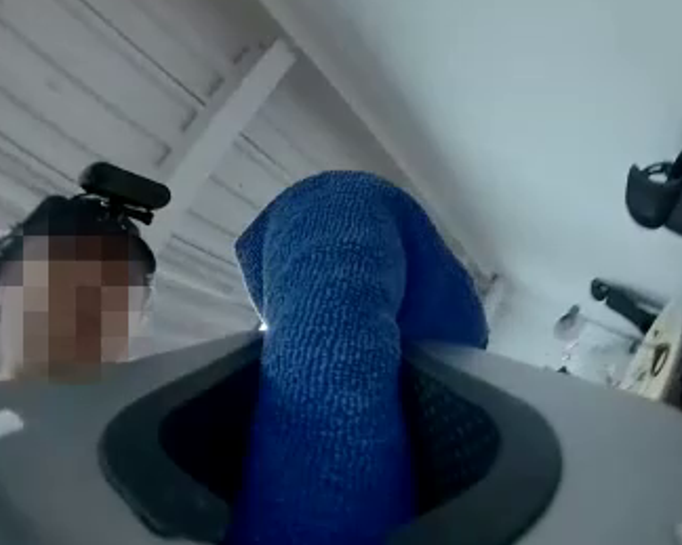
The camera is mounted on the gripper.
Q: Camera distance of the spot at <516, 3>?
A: 24.1 inches
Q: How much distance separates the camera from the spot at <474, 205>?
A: 96.8 inches
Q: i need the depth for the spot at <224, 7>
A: 47.5 inches
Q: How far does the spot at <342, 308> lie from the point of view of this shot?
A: 3.5 inches
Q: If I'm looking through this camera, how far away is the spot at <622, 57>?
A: 22.7 inches
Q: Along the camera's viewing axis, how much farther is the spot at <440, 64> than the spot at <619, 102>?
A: 13.2 inches
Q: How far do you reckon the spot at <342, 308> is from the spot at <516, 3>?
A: 40.9 inches
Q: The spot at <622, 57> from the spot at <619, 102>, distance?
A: 7.7 inches
